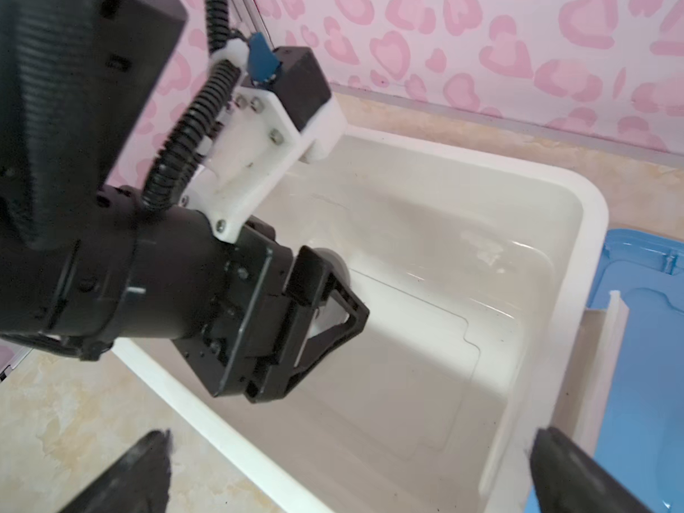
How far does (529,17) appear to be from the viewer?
1.351 feet

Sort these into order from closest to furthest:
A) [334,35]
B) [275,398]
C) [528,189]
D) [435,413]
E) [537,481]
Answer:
[537,481] < [275,398] < [528,189] < [435,413] < [334,35]

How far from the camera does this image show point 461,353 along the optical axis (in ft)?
1.198

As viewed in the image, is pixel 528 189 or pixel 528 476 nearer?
pixel 528 476

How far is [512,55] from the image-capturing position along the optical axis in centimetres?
45.6

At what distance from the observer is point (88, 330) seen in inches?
5.52

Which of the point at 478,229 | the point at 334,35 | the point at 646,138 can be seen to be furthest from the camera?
the point at 334,35

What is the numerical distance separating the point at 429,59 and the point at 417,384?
0.421m

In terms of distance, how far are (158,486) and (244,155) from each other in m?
0.129

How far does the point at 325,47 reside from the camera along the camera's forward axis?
0.638 m

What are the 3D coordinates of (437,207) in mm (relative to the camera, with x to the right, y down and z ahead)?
(82, -39, 316)

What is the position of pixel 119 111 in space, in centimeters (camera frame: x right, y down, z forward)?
(-5.9, -3.6, 10.0)

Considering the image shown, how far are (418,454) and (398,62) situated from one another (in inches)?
19.70

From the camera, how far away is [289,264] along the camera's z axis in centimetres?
16.3

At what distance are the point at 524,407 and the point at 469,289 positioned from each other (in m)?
0.206

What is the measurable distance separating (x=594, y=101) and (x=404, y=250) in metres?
0.294

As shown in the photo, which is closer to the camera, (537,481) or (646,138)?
(537,481)

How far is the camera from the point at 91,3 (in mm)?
78

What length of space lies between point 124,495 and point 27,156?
0.076 metres

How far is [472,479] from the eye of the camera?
1.037 ft

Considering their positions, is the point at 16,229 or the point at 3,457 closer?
the point at 16,229

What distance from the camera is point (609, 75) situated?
406 millimetres

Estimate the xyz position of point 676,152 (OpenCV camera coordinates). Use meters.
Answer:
(0.389, -0.114, 0.424)
